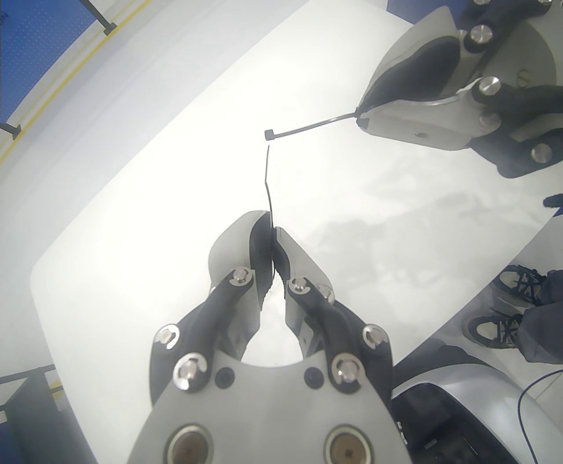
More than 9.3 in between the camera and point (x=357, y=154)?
yes
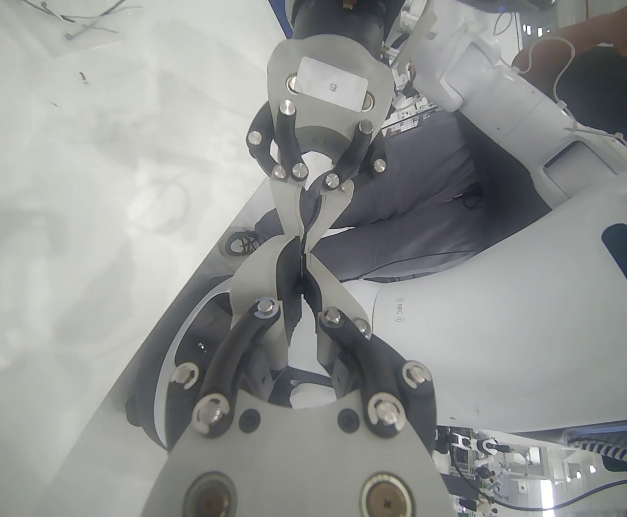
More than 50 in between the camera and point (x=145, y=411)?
no
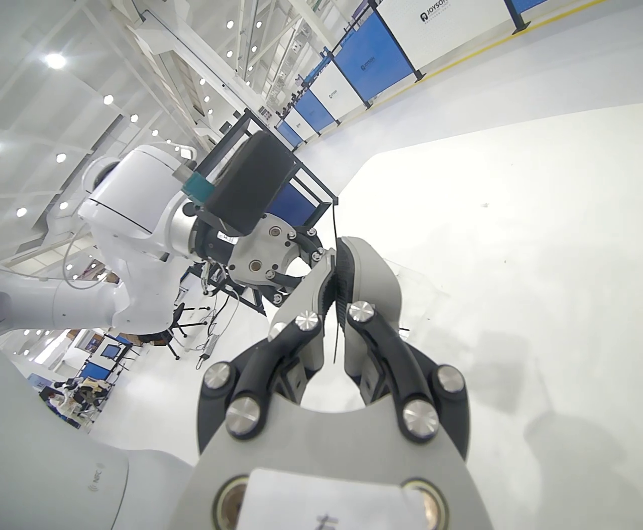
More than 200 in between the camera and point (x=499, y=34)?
no
